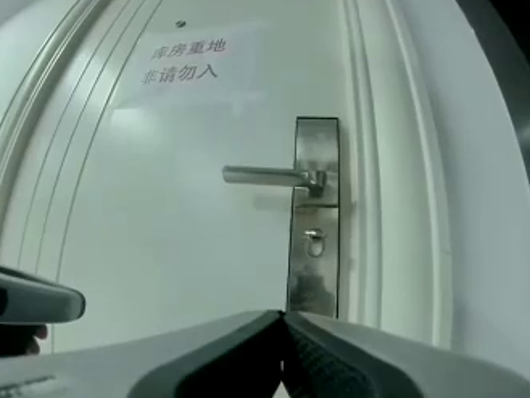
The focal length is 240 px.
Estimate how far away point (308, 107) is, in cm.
39.8
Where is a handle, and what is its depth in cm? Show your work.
Location: (311, 179)
Edges: (224, 177), (325, 184)
Apparent span = √((325 - 224)² + (184 - 177)²) = 101 px
True span ≈ 12.7 cm
Distance from the camera = focal length × true span / apparent span = 240 × 12.7 / 101 = 30.2 cm
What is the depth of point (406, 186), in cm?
29.5
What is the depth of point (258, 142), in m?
0.39
